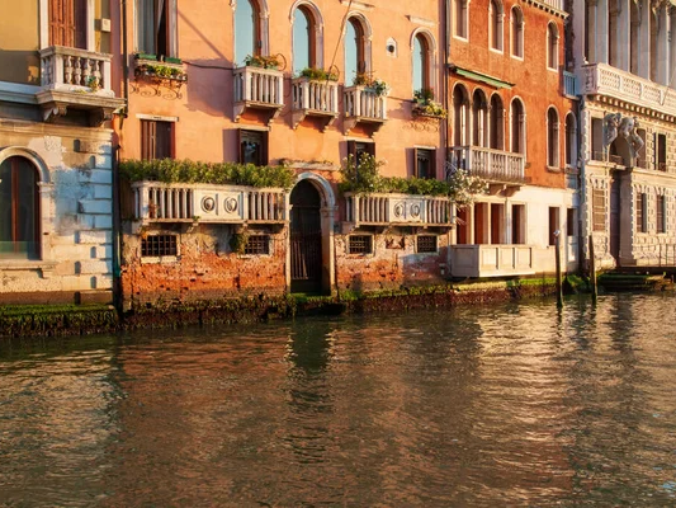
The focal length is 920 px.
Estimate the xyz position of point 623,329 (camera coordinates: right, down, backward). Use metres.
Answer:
(4.97, 1.31, -15.96)

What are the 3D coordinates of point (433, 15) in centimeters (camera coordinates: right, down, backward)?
(221, -552, -2128)

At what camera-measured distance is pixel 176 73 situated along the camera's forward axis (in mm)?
15776

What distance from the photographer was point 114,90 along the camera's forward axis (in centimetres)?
1514

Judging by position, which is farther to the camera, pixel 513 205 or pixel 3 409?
pixel 513 205

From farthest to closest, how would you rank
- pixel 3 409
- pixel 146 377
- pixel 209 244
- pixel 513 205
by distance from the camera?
1. pixel 513 205
2. pixel 209 244
3. pixel 146 377
4. pixel 3 409

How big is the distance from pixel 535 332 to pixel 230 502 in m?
10.4

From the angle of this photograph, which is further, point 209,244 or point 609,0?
point 609,0

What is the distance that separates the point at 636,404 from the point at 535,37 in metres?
17.7

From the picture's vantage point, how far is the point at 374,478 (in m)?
6.73

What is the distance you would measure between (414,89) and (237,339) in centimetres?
901

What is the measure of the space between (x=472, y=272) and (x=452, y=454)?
1383cm

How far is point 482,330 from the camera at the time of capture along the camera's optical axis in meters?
15.8

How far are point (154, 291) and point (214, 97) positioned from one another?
3743 mm

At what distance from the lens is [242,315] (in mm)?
16476

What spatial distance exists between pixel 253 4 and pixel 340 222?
15.2 ft

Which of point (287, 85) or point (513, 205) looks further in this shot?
point (513, 205)

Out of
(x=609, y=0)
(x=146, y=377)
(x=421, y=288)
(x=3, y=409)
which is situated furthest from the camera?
(x=609, y=0)

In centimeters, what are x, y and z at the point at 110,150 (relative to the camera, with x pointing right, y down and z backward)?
(-368, -168, -1484)

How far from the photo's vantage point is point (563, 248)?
2633 centimetres

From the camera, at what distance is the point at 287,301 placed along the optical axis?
17261 millimetres

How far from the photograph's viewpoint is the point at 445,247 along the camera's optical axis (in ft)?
69.7

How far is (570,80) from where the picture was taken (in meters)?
26.8
